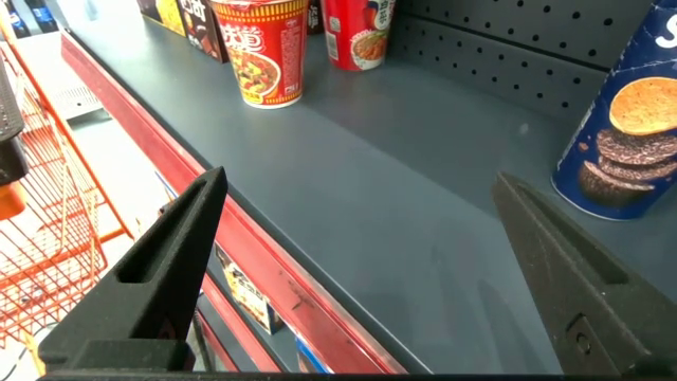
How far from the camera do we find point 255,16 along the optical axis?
1.056 ft

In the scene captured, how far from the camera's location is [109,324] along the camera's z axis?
0.066 metres

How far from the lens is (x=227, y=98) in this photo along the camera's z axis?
0.401 meters

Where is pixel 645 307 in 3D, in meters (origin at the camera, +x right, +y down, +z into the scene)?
(0.063, 0.024, 0.069)

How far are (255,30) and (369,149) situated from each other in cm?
15.9

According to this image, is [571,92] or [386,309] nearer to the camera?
[386,309]

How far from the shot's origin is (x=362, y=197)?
0.947ft

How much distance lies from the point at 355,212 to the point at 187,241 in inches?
7.78

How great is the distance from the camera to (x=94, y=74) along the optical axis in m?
0.465

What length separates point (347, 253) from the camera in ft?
0.828

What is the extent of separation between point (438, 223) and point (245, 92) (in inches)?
9.93

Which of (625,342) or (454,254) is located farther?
(454,254)

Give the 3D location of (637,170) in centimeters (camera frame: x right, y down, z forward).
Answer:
(20.7, -1.3, 23.3)

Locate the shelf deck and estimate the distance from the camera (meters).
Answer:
[401, 243], 0.257 meters

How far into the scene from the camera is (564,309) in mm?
83

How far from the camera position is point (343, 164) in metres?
0.318

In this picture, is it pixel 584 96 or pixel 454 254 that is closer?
pixel 454 254

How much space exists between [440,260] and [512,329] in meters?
0.061
